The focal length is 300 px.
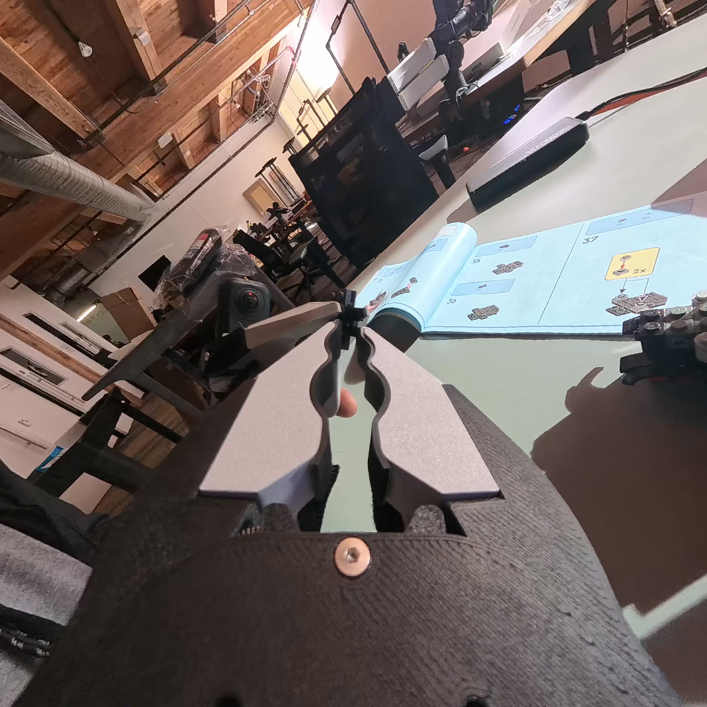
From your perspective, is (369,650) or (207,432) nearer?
(369,650)

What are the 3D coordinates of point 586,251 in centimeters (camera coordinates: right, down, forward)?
(17.7, -7.7, 22.5)

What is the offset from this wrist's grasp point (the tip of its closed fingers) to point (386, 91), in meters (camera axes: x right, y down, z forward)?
(0.110, -0.850, 0.826)

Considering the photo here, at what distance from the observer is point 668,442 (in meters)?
0.127

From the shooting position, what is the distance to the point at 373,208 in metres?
1.291

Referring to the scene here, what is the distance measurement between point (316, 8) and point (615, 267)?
689.3 centimetres

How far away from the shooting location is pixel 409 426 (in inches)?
3.18

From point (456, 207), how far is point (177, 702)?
51.3cm

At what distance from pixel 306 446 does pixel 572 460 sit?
0.140 m

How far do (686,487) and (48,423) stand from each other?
18.559 ft

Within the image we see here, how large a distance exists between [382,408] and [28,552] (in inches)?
11.03

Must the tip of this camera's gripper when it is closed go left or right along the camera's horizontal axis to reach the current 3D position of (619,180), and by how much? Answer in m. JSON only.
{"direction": "right", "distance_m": 0.232}

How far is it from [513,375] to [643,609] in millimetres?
119

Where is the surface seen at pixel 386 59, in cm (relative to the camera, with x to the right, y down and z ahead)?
(44.5, -397.2, 400.7)

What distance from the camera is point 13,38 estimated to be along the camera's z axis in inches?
105.70

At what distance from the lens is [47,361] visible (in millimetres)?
4567

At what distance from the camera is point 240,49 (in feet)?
14.666

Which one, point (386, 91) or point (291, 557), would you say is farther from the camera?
point (386, 91)

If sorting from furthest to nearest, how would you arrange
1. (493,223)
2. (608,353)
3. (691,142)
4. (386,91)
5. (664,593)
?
1. (386,91)
2. (493,223)
3. (691,142)
4. (608,353)
5. (664,593)

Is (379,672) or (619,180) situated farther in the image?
(619,180)

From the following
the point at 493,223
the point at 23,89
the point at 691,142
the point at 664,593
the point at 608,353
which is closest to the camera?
the point at 664,593

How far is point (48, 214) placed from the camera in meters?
3.935

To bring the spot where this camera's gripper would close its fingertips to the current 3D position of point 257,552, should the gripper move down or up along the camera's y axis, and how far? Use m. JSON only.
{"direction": "down", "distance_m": 0.049}

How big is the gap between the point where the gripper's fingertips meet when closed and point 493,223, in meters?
0.282

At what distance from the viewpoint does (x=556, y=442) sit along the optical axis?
15.3 centimetres

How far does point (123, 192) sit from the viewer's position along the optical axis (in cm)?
436.2

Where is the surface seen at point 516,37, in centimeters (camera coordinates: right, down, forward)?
(58.6, -114.1, 106.9)
